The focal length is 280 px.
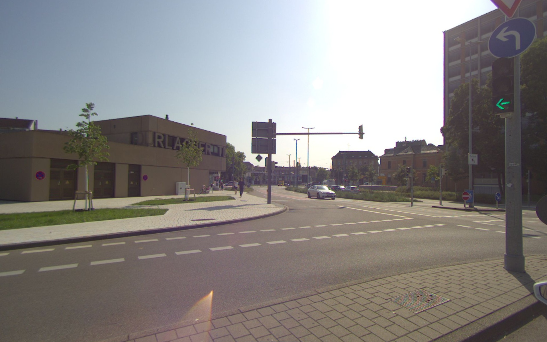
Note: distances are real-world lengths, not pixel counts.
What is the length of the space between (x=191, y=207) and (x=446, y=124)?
4065cm

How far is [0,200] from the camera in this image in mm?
18182

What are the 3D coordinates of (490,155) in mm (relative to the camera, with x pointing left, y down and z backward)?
(-26110, -2026, -34149)

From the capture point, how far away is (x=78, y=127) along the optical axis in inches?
585

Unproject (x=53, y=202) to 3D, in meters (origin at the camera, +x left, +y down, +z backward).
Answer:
(13.87, 1.79, -17.55)

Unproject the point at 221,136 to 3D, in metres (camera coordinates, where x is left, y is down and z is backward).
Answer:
(7.22, -4.79, -37.68)

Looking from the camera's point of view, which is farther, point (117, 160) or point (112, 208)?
point (117, 160)

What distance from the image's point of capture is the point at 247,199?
22.0 metres

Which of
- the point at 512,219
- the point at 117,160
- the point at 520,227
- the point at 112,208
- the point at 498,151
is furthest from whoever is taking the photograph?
the point at 498,151

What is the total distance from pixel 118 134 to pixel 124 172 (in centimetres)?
586

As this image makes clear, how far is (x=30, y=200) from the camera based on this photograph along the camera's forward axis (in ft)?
59.3

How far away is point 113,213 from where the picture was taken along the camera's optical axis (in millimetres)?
11870

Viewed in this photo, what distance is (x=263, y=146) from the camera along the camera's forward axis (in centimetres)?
2170

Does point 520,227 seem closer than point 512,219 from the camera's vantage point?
Yes

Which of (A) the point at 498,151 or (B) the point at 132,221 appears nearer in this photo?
(B) the point at 132,221

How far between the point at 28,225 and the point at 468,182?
62.2 m

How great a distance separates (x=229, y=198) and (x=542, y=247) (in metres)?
19.2

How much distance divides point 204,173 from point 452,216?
27397mm

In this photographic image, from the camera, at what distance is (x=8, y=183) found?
19.3m

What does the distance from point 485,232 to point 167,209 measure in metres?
13.4

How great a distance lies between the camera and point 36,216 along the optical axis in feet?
41.4

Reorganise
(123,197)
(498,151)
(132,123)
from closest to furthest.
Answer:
1. (123,197)
2. (132,123)
3. (498,151)

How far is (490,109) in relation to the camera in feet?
119
